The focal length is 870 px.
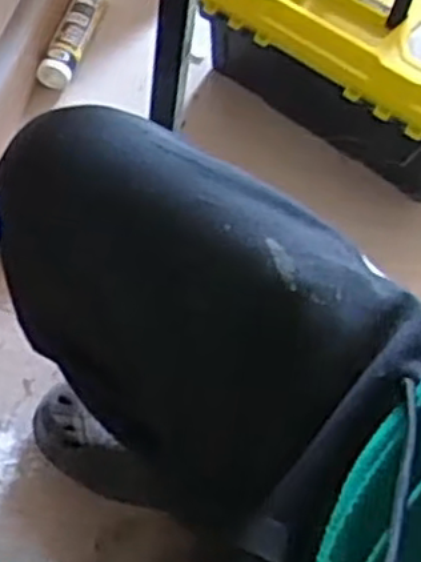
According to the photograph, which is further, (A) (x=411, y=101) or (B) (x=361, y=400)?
(A) (x=411, y=101)

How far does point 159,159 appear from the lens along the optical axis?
0.539 metres

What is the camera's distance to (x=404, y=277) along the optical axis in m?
1.071

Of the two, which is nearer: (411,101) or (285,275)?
(285,275)

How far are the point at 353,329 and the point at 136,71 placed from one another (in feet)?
2.607

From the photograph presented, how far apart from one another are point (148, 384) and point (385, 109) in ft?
1.719

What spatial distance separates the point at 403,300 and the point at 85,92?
0.763 metres

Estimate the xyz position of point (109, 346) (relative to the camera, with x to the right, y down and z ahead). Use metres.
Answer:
(-0.067, 0.043, 0.587)

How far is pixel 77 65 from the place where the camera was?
1.235 meters

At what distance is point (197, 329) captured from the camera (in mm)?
574

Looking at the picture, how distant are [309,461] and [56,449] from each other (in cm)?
45.7

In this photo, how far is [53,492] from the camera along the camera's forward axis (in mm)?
940

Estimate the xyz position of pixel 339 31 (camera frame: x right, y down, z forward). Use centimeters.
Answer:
(15.5, -29.9, 103.0)

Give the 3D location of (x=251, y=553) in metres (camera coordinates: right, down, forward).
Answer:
(0.022, 0.150, 0.510)

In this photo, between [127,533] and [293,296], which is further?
[127,533]

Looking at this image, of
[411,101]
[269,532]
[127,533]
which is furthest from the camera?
[411,101]

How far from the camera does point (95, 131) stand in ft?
1.811

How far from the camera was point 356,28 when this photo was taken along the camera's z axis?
3.372 feet

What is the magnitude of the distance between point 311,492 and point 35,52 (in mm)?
852

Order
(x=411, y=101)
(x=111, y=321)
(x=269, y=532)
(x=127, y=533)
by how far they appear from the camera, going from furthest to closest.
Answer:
(x=411, y=101) > (x=127, y=533) > (x=111, y=321) > (x=269, y=532)

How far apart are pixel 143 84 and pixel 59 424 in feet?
1.749

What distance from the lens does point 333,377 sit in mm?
568

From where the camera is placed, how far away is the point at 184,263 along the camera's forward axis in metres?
0.546
